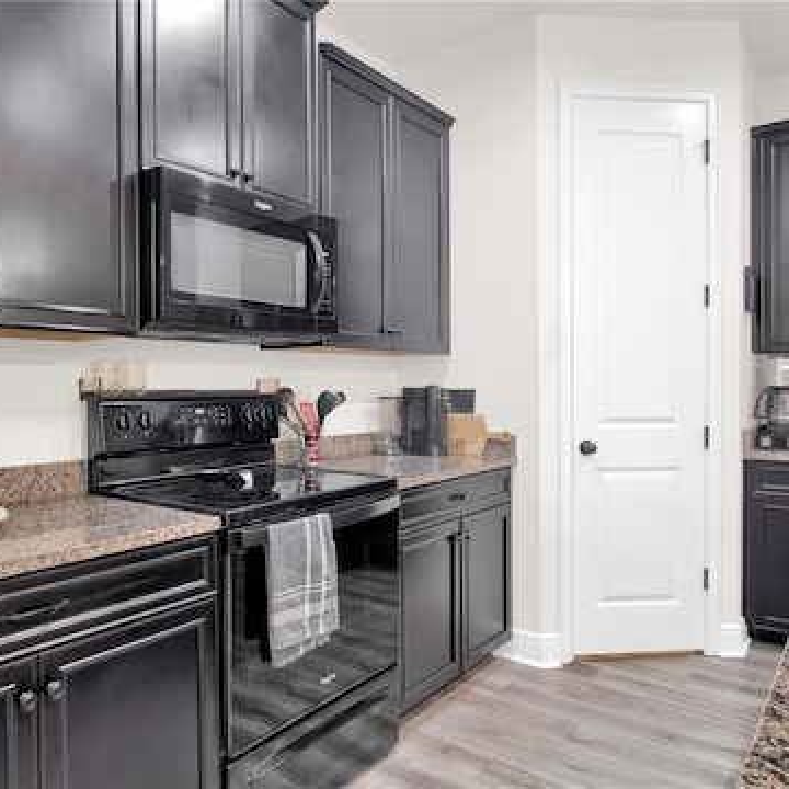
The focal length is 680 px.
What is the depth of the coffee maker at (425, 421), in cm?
313.3
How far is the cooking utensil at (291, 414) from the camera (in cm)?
269.5
